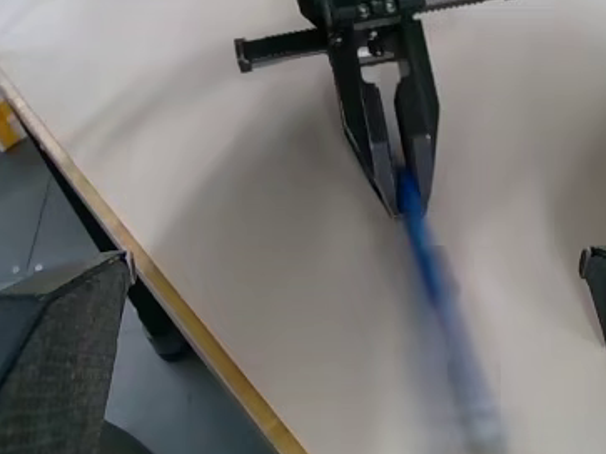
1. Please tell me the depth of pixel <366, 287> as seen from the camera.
9.5 in
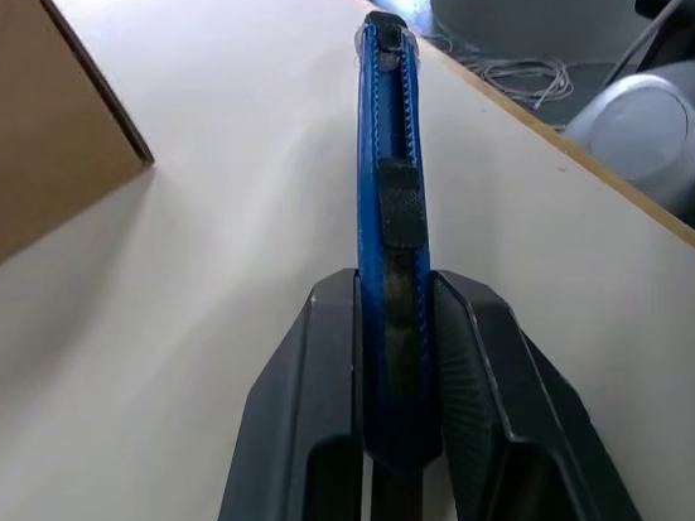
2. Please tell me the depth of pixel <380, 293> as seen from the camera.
3.6 in
